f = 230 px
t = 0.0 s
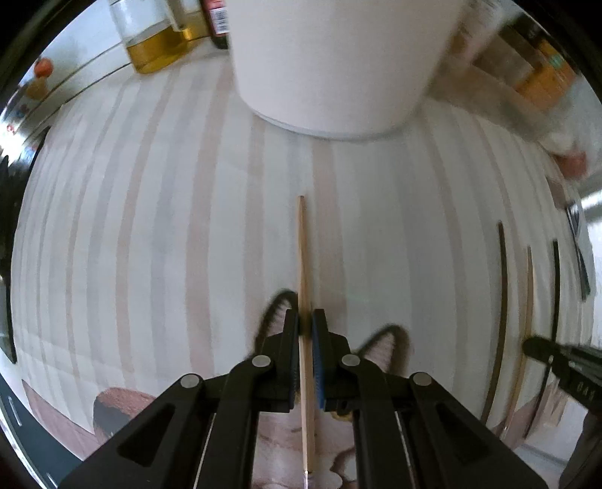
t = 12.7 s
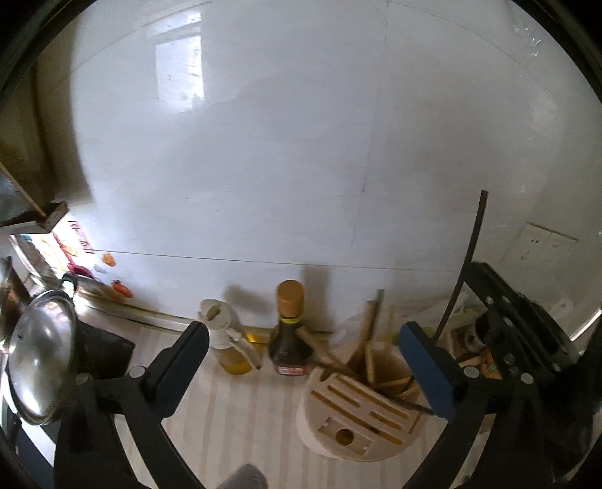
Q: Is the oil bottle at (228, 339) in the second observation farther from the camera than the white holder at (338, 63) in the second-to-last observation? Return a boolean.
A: True
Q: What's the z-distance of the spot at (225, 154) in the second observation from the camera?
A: 18.0 centimetres
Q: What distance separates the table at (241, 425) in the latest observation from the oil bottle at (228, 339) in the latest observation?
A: 18.3 centimetres
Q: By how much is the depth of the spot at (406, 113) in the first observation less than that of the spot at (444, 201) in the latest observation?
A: 5.5 centimetres
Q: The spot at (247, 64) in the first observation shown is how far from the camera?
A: 10.8 centimetres
